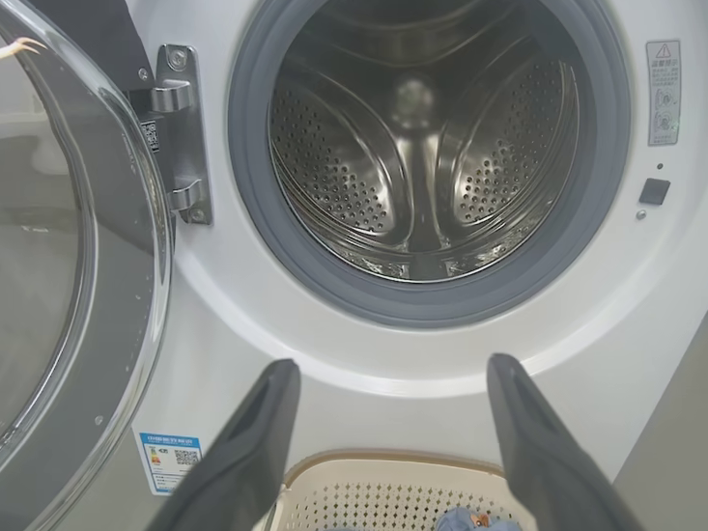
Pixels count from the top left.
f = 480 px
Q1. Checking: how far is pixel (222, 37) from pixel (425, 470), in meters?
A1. About 0.455m

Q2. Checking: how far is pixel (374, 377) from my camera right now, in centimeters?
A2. About 49.3cm

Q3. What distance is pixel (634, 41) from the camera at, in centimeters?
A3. About 32.4cm

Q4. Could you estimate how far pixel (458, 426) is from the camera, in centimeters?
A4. About 50.3cm

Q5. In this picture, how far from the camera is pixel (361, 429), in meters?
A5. About 0.511m

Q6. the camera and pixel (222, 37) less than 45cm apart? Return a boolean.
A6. True

